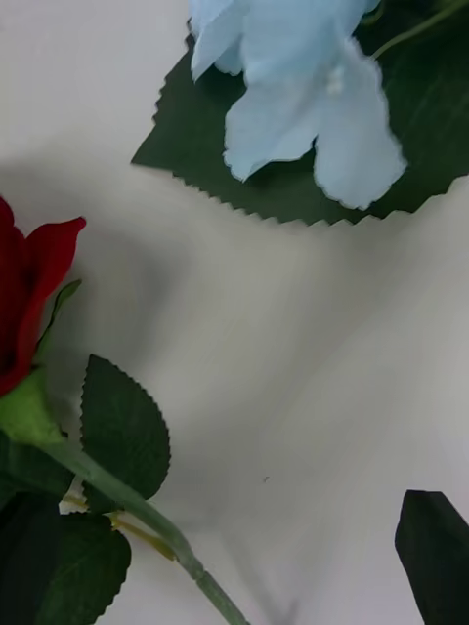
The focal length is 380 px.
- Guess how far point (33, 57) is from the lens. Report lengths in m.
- ~0.107 meters
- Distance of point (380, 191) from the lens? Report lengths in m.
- ~0.074 meters
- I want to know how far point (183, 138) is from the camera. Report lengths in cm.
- ~11.4 centimeters
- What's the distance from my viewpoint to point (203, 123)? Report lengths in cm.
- ~11.3 centimeters
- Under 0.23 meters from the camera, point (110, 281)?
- yes
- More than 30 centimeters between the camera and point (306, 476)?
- no
